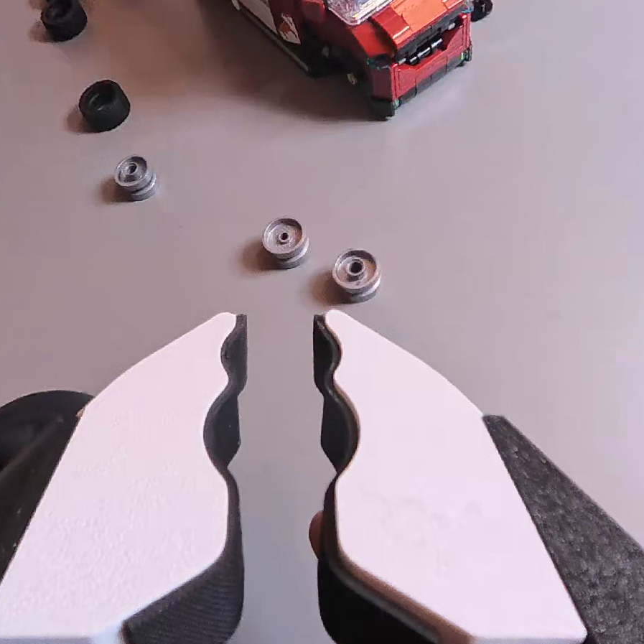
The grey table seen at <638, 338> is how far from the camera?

19.9 centimetres.

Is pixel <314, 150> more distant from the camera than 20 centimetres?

Yes.

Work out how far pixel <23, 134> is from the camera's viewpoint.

30.2 centimetres.

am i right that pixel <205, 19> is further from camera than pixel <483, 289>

Yes.

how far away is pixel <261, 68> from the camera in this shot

28.8 centimetres.

